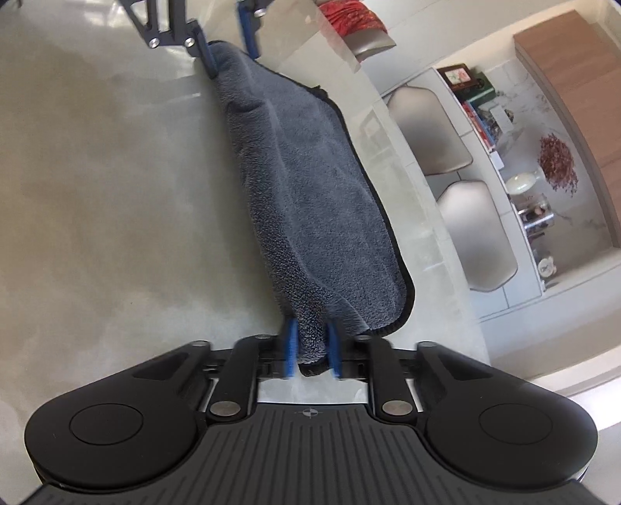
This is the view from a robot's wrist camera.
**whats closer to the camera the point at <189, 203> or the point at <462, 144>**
The point at <189, 203>

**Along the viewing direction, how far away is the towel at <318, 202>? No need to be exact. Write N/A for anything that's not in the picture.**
Roughly 22 cm

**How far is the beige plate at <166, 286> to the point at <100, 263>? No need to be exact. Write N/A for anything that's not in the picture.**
N/A

